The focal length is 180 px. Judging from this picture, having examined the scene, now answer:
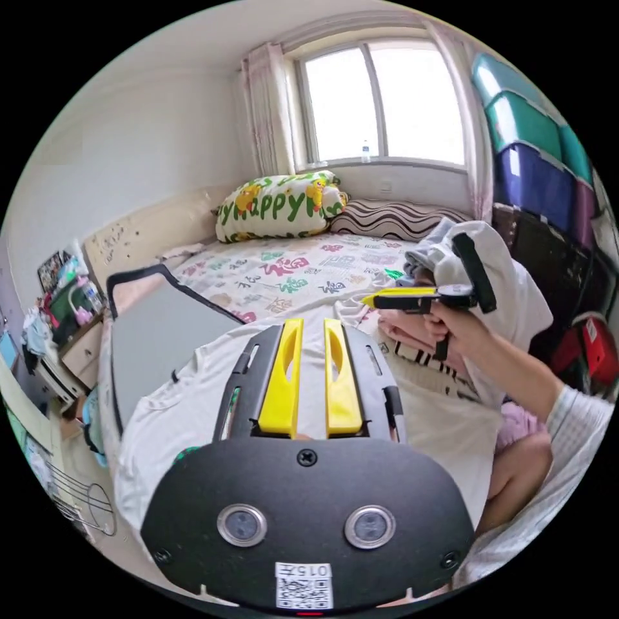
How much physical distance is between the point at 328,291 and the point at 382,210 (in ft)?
2.754

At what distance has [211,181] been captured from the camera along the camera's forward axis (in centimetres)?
135.4

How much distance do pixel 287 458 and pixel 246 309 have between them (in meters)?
0.544

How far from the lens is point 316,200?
3.195 feet

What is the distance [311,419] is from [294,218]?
111.6cm

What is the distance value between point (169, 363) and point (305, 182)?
3.874 feet

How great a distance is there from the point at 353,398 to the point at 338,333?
4.3 cm

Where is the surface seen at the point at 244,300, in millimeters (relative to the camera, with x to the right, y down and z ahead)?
(-228, -53, 593)

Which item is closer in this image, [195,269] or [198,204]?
[195,269]

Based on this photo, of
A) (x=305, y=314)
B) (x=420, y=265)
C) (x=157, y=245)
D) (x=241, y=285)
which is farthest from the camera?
(x=157, y=245)

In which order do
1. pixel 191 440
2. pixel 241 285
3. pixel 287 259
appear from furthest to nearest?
pixel 287 259 > pixel 241 285 > pixel 191 440

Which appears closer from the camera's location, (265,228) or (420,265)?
(420,265)

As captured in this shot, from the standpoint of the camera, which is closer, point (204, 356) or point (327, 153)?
point (204, 356)

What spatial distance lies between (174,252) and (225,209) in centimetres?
51.5

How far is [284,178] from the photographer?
3.560 feet

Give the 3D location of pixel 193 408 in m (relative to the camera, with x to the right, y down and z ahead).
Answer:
(-0.231, 0.181, 0.280)

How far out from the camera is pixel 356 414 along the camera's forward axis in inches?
2.51

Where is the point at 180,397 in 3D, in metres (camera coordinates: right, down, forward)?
(-0.274, 0.172, 0.298)

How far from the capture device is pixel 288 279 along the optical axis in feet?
2.179

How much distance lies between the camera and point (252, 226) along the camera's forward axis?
1.189 metres

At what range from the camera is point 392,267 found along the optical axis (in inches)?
26.20

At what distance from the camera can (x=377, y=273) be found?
0.634 meters

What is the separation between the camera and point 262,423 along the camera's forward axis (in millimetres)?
60
